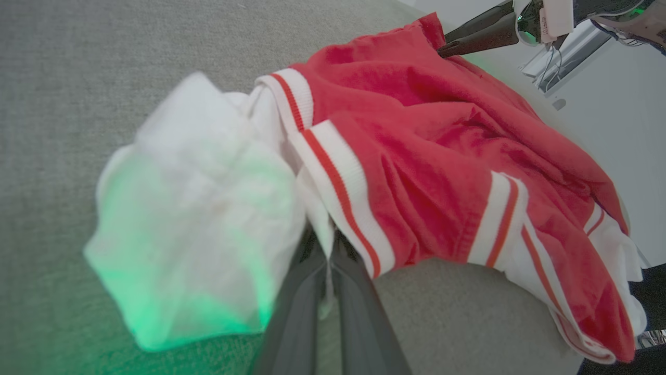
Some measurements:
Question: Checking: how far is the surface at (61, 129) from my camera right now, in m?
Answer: about 0.095 meters

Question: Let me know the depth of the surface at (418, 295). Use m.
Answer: about 0.127 meters

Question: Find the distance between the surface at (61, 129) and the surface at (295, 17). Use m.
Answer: about 0.170 meters

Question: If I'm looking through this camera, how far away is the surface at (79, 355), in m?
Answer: about 0.069 meters

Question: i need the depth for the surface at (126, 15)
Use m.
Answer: about 0.138 meters

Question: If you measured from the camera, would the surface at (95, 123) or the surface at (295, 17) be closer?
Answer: the surface at (95, 123)

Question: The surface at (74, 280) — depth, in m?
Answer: about 0.076 meters

